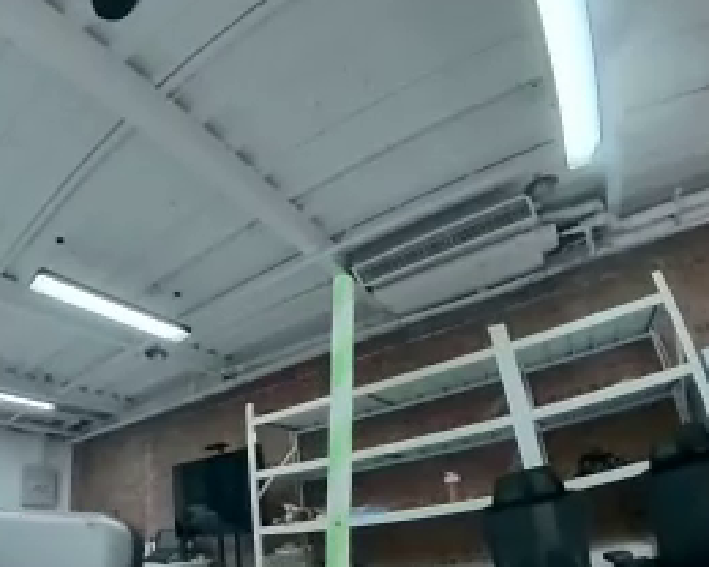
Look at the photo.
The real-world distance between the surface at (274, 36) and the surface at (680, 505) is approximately 2.37 m.
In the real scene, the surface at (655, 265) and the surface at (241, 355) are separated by 3.29 m, point to point.
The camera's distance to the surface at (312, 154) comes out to 1.99 m.
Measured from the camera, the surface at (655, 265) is 2.26 m away.
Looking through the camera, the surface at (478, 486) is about 2.15 m away.
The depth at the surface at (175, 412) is 3.85 m.
